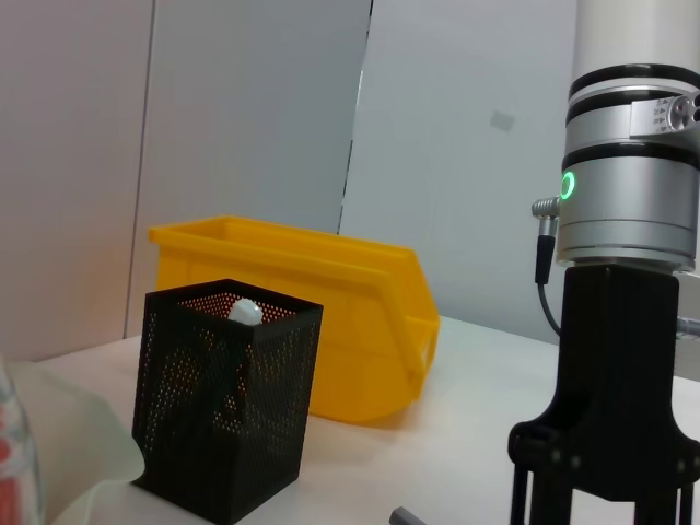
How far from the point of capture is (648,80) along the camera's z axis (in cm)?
24.4

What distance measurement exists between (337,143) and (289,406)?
1.946 ft

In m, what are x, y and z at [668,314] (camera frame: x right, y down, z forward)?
(0.115, 0.018, 0.238)

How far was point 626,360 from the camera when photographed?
9.23 inches

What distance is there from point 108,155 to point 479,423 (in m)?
0.376

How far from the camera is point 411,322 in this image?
23.33 inches

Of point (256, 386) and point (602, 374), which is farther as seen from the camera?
point (256, 386)

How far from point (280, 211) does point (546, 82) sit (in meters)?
0.386

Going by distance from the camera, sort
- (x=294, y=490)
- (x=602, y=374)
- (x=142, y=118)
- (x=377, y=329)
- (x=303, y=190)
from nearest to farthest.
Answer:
(x=602, y=374) < (x=294, y=490) < (x=377, y=329) < (x=142, y=118) < (x=303, y=190)

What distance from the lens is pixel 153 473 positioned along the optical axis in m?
0.367

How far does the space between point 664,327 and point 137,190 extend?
18.48 inches

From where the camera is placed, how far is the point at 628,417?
23.3 cm

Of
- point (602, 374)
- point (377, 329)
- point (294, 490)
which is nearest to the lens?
point (602, 374)

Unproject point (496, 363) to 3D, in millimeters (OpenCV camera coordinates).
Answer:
(163, 106, 713)

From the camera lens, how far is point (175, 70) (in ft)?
1.986

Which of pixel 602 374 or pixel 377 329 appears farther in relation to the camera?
pixel 377 329

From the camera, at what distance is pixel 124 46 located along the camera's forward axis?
1.792 ft

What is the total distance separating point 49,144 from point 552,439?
0.422 meters

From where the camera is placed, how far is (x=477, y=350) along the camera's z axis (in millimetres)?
755

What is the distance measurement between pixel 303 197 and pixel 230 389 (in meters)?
0.547

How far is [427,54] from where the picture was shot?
2.992 ft

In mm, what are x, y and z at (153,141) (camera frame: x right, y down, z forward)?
(-168, -110, 597)

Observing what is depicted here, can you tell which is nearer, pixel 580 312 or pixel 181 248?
pixel 580 312
